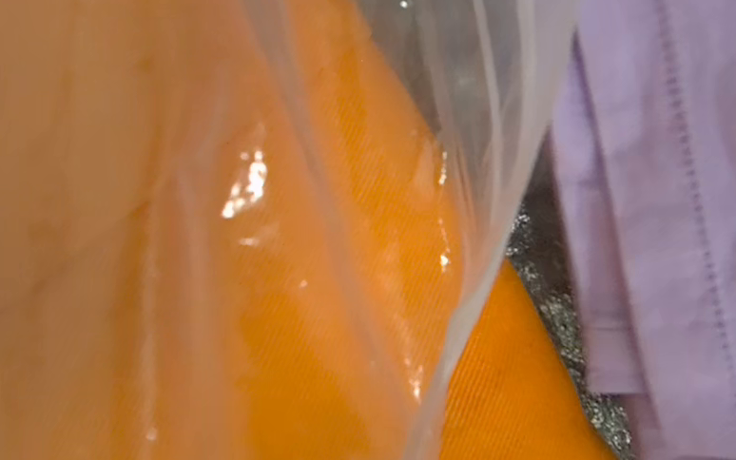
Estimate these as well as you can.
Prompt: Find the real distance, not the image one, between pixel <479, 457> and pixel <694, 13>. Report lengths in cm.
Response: 10.7 centimeters

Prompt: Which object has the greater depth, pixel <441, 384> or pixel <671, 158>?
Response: pixel <441, 384>

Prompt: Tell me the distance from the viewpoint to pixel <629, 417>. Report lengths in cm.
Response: 16.9 centimeters

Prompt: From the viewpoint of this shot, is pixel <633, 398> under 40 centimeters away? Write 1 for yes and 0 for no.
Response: 1

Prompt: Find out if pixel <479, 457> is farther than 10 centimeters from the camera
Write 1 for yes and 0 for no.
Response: 1

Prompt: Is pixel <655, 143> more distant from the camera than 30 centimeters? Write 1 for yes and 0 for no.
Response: 0

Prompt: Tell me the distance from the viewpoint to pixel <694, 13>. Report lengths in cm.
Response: 13.0 centimeters

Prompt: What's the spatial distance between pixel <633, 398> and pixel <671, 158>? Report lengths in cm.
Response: 6.2 centimeters

